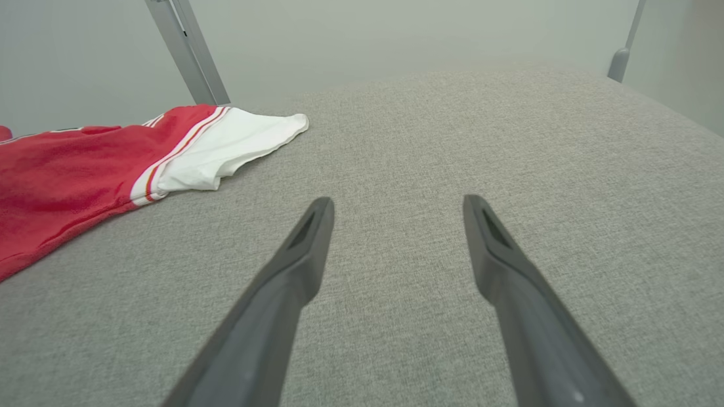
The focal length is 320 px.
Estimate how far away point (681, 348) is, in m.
0.151
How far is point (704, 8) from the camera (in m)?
2.298
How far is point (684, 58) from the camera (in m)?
1.739
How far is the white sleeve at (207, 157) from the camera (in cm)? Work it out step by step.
Physical span ≈ 13.0 cm
Opposite edges: (159, 189), (272, 116)
Span in the image = √((272 - 159)² + (189 - 116)²) = 135 px
Depth = focal length × physical span / span in the image = 320 × 13.0 / 135 = 30.8 cm
